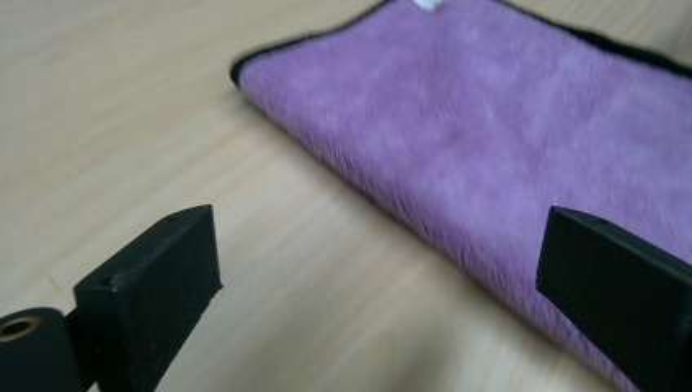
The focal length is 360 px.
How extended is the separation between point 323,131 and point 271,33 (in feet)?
0.350

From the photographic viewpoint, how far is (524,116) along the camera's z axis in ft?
0.592

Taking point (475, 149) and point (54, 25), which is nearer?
point (475, 149)

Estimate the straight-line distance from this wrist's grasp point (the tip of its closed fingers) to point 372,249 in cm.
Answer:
3.4

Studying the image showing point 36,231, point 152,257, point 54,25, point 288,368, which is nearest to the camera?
point 152,257

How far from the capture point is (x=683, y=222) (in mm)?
150

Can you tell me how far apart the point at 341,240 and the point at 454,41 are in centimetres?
14.9

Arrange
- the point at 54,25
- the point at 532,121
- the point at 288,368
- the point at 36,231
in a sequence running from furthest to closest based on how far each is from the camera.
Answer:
the point at 54,25
the point at 532,121
the point at 36,231
the point at 288,368

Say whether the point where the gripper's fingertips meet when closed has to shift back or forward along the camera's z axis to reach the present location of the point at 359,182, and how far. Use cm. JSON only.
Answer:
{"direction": "forward", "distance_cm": 3.8}

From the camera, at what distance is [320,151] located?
0.517 ft

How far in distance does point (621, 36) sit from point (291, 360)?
300mm

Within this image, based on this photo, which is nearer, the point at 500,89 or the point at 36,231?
the point at 36,231

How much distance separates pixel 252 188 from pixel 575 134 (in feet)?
0.524

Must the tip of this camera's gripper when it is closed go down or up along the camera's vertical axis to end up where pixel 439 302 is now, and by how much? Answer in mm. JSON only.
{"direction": "down", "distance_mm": 33}

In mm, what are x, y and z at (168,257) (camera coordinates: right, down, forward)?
(-34, 12, 68)

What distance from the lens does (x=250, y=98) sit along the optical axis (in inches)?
6.92

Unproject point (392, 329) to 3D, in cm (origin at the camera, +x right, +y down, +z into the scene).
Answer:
(1.7, 4.8, 12.7)

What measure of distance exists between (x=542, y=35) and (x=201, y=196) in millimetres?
229

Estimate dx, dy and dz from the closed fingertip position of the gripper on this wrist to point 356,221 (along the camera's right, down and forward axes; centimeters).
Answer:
(-0.5, 0.3, 3.7)

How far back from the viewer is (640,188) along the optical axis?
6.26 inches

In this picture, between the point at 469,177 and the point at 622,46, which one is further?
the point at 622,46

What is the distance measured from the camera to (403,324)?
128 millimetres

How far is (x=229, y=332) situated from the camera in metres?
0.123

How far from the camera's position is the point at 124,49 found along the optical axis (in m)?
0.209

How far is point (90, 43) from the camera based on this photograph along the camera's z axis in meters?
0.211

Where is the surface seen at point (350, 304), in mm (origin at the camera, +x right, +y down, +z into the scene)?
(1, 40, 131)

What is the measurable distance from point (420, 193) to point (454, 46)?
11.7 cm
